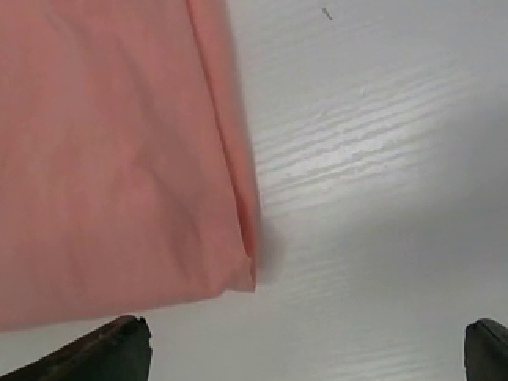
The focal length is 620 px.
Give me the side offset to the cloth seen at 33,153, measured from the fingertips. Tell me briefly.

Maybe 11.7 cm left.

how far is the cloth seen at 33,153 in front of gripper along the direction its pointing
Tell me briefly.

11.5 cm or so.

